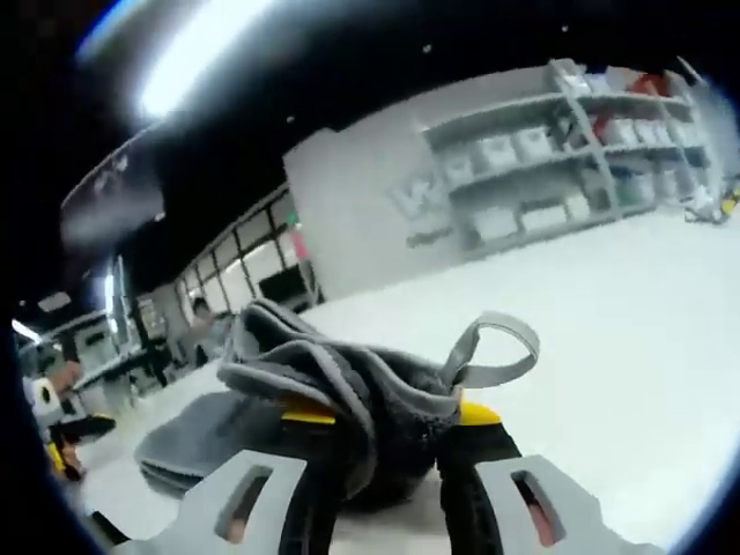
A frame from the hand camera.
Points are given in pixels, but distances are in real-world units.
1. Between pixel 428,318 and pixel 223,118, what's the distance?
2.82 m.
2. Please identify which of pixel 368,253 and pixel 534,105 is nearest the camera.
Pixel 534,105.
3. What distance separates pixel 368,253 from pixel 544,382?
2.70 m.
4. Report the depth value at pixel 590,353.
0.15 m.
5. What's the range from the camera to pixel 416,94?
2.22 m.
